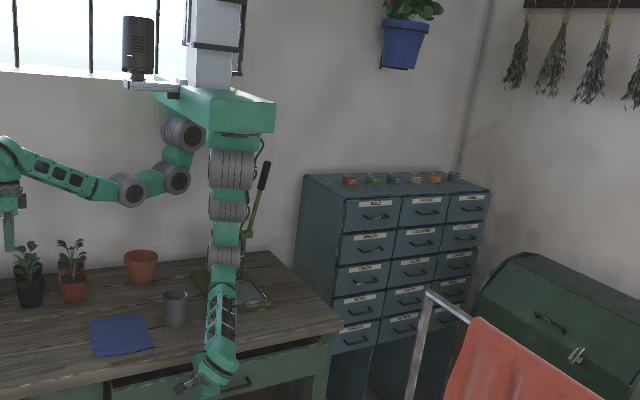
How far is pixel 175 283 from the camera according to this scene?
181.4cm

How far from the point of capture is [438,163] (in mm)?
2575

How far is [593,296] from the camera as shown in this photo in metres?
1.645

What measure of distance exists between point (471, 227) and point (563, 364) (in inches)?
32.90

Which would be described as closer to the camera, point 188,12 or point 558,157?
point 188,12

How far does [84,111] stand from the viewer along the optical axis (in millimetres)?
1668

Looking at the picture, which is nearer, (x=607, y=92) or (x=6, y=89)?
(x=6, y=89)

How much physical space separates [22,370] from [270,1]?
143.9cm

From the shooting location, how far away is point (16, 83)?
1.548 meters

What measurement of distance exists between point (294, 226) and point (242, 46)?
0.950 metres

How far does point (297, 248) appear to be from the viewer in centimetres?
224.6

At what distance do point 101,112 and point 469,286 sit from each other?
1.797 metres

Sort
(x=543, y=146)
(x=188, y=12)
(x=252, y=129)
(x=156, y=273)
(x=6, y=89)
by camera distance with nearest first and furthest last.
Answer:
(x=252, y=129) → (x=188, y=12) → (x=6, y=89) → (x=156, y=273) → (x=543, y=146)

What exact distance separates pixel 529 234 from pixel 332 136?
3.302 feet

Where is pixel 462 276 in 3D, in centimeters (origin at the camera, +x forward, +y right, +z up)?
(240.3, 68.5, -36.8)

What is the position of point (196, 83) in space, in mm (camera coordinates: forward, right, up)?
(1419, -351, 331)

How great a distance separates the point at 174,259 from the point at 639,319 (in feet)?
5.354

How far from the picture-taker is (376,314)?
2.165 meters

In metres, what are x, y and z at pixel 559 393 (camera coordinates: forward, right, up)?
(0.742, 0.356, -0.287)

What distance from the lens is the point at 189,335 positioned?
1.514m

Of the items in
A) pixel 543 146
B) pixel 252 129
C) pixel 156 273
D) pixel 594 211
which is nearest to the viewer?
pixel 252 129

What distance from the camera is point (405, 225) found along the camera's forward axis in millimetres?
2085

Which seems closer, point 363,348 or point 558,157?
point 558,157
